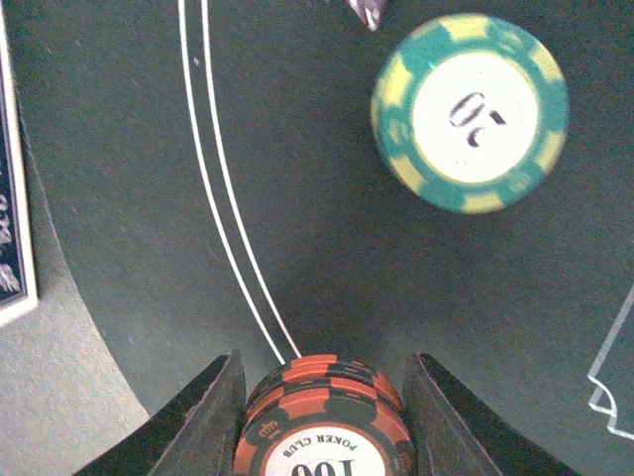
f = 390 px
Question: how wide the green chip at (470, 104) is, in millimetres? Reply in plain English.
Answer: The real-world width of the green chip at (470, 104) is close to 43 millimetres.

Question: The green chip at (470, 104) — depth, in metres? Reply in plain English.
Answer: The distance from the camera to the green chip at (470, 104) is 0.082 metres.

